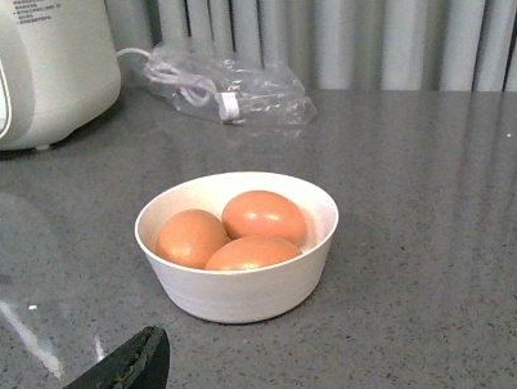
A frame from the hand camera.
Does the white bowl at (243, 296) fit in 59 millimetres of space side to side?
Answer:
No.
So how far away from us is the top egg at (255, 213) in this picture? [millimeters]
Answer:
327
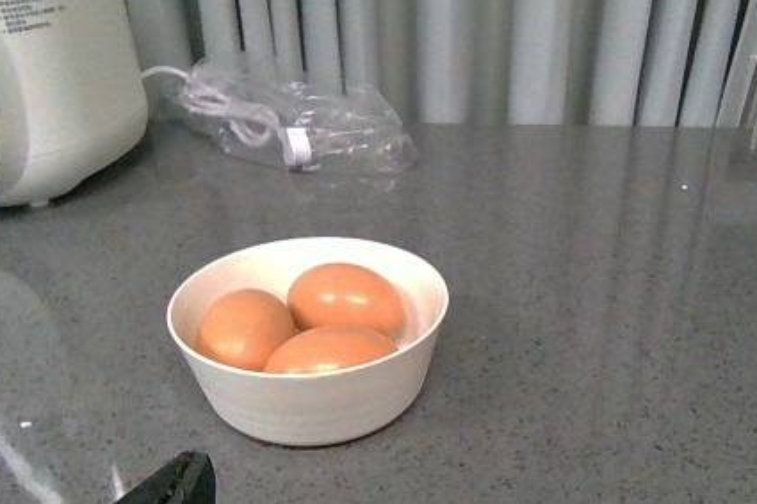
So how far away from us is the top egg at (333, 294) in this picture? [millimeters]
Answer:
328
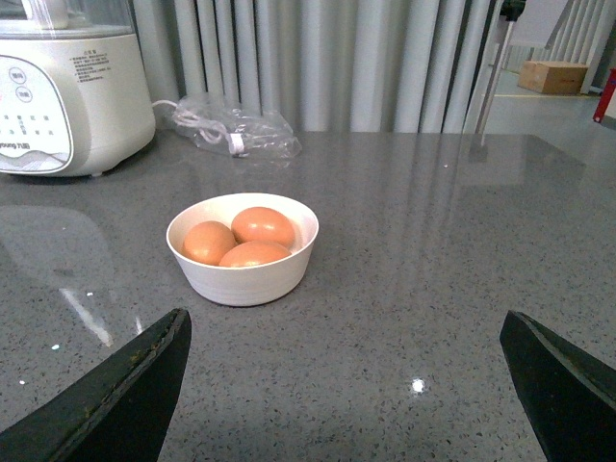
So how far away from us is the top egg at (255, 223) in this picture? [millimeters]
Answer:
327
